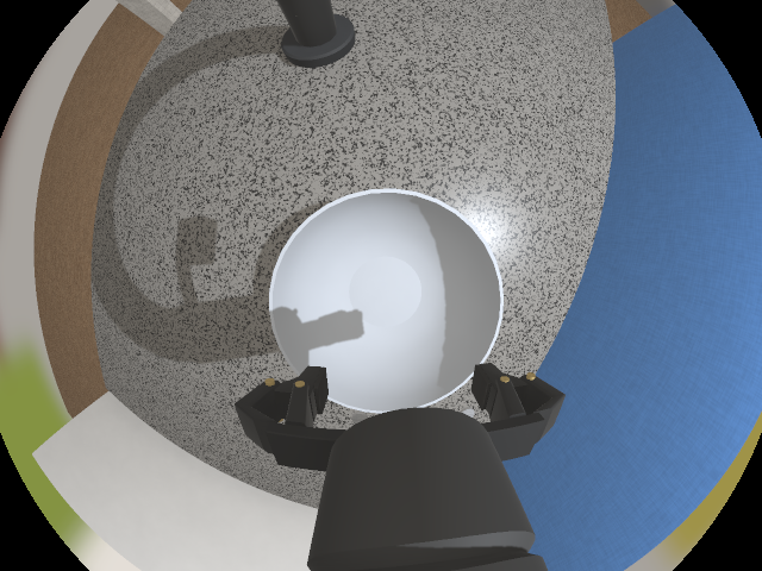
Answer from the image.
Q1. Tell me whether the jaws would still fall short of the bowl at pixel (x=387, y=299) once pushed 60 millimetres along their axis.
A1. Yes

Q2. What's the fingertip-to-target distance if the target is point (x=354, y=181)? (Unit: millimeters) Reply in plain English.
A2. 203 millimetres from the fingertips.

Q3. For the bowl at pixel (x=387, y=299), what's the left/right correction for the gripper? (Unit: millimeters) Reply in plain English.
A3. I'd say 4 millimetres to the left.

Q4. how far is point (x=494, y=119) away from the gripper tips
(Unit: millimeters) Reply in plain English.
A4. 290 millimetres away.

